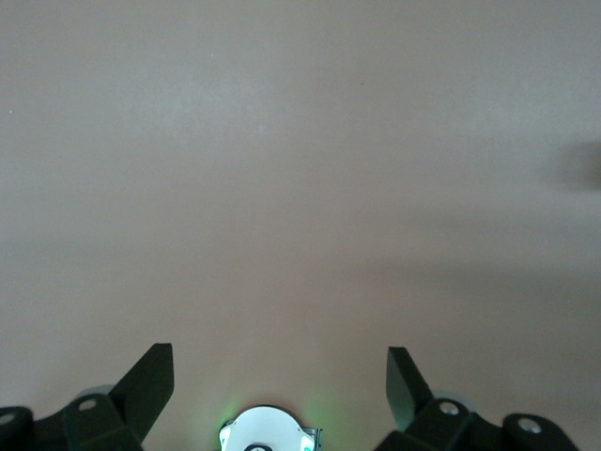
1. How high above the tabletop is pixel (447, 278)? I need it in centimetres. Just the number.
0
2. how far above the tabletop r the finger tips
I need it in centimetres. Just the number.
47
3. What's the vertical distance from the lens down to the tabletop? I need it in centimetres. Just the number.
62
